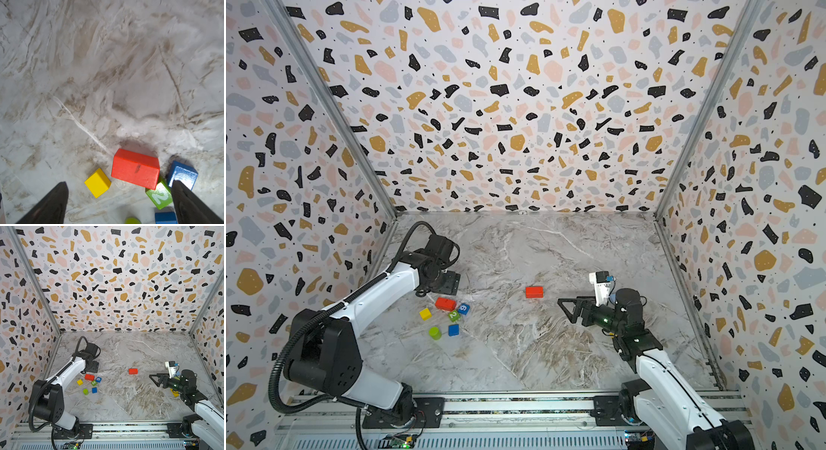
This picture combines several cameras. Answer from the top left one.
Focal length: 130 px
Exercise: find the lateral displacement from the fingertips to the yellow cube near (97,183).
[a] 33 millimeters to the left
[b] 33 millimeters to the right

a

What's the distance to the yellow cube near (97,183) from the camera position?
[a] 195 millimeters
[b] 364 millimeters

a

